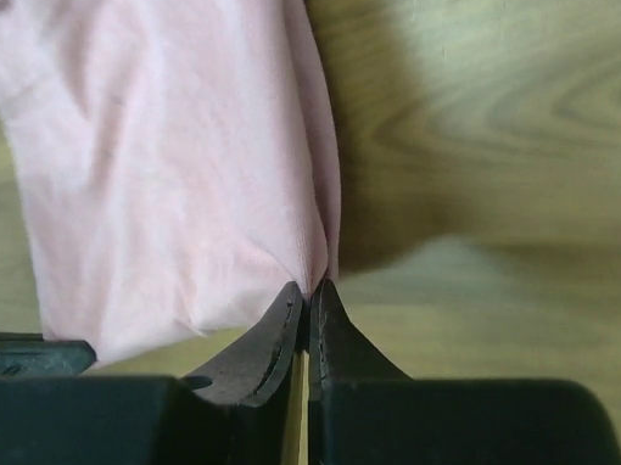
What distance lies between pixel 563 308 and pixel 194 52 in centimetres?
17.2

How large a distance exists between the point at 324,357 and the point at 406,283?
0.340 feet

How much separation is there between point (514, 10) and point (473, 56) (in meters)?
0.017

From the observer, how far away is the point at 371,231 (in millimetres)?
185

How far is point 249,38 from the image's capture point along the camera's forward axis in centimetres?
17.1

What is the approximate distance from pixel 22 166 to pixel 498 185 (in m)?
0.283

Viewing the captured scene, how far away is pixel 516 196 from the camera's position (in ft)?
0.491

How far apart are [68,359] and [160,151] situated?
130 mm

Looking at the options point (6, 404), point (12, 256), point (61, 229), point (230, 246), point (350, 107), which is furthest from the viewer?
point (12, 256)

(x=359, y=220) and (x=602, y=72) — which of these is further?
(x=359, y=220)

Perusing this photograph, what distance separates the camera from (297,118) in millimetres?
170

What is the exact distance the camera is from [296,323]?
0.106m

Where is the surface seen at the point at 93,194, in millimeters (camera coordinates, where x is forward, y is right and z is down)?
(270, -121, -21)

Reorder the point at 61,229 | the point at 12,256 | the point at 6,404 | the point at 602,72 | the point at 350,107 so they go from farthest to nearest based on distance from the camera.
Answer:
the point at 12,256, the point at 61,229, the point at 350,107, the point at 602,72, the point at 6,404

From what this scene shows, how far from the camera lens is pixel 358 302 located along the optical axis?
0.658 feet

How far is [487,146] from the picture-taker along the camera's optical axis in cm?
15.0

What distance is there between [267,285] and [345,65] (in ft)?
0.301

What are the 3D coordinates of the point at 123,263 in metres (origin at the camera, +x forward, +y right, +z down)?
(0.266, -0.102, 0.017)

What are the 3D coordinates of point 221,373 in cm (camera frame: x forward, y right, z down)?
(7.8, -1.4, 2.3)

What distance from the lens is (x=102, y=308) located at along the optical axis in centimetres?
27.6

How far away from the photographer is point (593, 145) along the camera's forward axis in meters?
0.133

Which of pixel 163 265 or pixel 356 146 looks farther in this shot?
pixel 163 265

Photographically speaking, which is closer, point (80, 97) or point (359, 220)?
point (359, 220)
